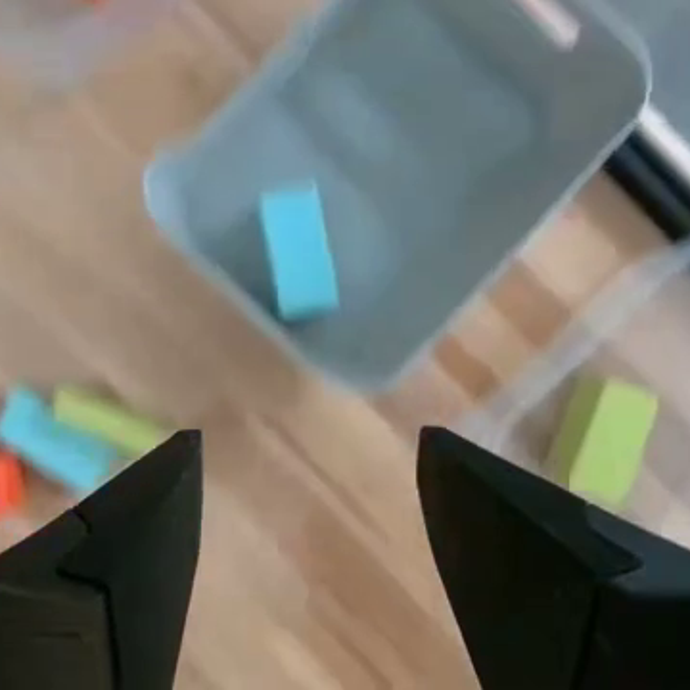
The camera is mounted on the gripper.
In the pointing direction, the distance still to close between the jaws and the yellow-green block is 18.1 cm.
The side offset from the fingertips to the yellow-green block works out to 16.3 cm to the right.
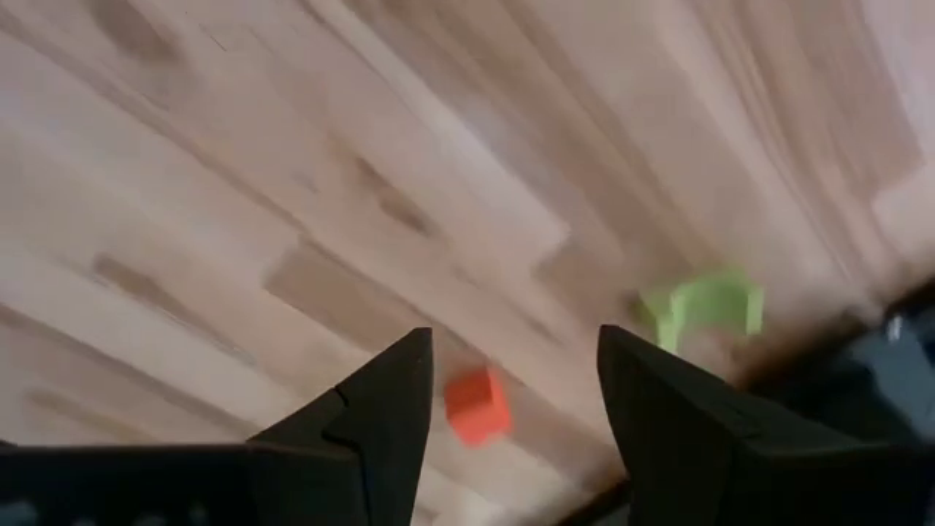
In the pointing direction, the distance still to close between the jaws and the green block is 16.6 cm.
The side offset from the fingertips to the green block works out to 12.9 cm to the right.
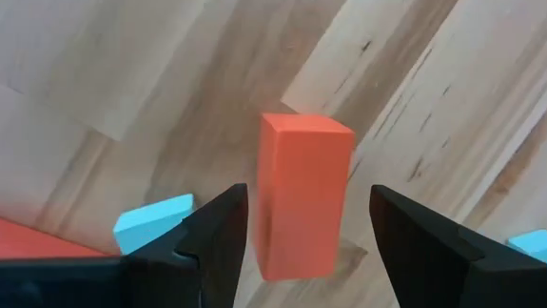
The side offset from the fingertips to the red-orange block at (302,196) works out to 0.6 cm to the left.
